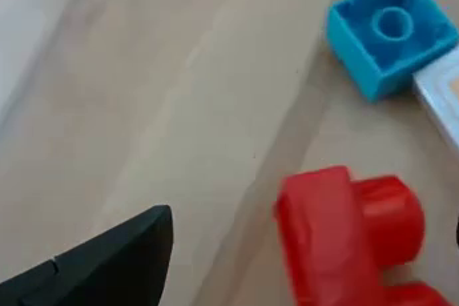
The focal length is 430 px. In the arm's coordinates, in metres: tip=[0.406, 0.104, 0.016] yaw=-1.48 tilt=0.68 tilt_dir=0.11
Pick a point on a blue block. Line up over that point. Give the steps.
Blue block: pixel (389, 32)
Spot straight below the gripper: (319, 224)
Offset right in the picture ≈ 0.026 m
Offset up in the picture ≈ 0.067 m
Picture right, in the arm's axes = (cos(yaw), sin(yaw)) = (cos(-1.48), sin(-1.48)) = (0.091, -0.996)
Picture up, in the arm's axes = (-sin(yaw), cos(yaw)) = (0.996, 0.091)
Move = offset right × picture right + offset up × picture up = 0.026 × (0.091, -0.996) + 0.067 × (0.996, 0.091) = (0.069, -0.020) m
Goal = tip + move = (0.406, 0.104) + (0.069, -0.020) = (0.475, 0.084) m
Distance to move = √(0.069² + (-0.020)²) = 0.072 m
Already lined up (within 0.02 m)? 0.072 ≥ 0.02, so no
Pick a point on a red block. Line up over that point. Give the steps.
Red block: pixel (363, 269)
Spot straight below the gripper: (319, 224)
Offset right in the picture ≈ 0.011 m
Offset up in the picture ≈ -0.011 m
Picture right, in the arm's axes = (cos(yaw), sin(yaw)) = (cos(-1.48), sin(-1.48)) = (0.091, -0.996)
Picture up, in the arm's axes = (-sin(yaw), cos(yaw)) = (0.996, 0.091)
Move = offset right × picture right + offset up × picture up = 0.011 × (0.091, -0.996) + (-0.011) × (0.996, 0.091) = (-0.010, -0.012) m
Goal = tip + move = (0.406, 0.104) + (-0.010, -0.012) = (0.396, 0.092) m
Distance to move = √((-0.010)² + (-0.012)²) = 0.016 m
Already lined up (within 0.02 m)? 0.016 < 0.02, so yes
